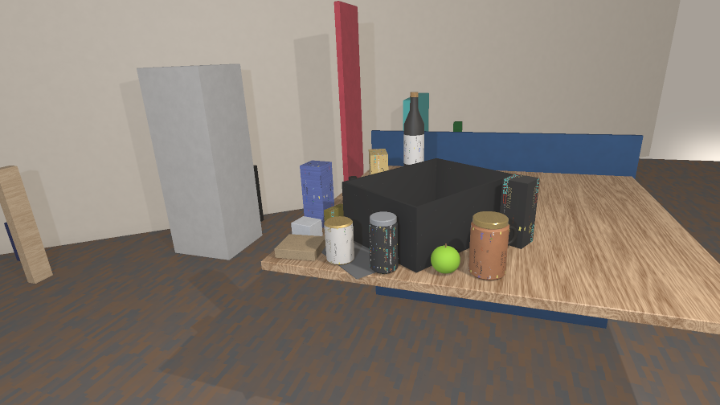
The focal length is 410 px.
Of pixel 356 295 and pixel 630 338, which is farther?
pixel 356 295

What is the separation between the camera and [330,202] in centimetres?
131.8

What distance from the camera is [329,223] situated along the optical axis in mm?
1037

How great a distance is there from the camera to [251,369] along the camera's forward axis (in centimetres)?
177.1

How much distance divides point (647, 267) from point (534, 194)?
30.9 centimetres

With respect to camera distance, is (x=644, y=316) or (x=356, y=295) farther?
(x=356, y=295)

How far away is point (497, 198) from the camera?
114.7cm

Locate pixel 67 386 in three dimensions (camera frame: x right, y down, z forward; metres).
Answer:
(-1.226, 0.774, 1.715)

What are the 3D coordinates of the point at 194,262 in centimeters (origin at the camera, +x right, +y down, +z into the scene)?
(-111.7, 40.3, 275.1)

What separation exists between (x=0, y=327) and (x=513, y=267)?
256.9 centimetres

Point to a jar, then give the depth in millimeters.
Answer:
(488,245), 928 millimeters

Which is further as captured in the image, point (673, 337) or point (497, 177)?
point (673, 337)

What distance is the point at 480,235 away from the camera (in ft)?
3.053

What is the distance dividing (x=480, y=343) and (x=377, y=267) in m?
1.122

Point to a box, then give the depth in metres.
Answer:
(307,227), 1.177 metres

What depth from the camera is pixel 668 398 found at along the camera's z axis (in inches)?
60.49

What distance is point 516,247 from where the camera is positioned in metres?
1.117

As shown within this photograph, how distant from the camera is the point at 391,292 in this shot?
225.4cm

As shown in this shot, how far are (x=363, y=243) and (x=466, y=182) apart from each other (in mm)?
409
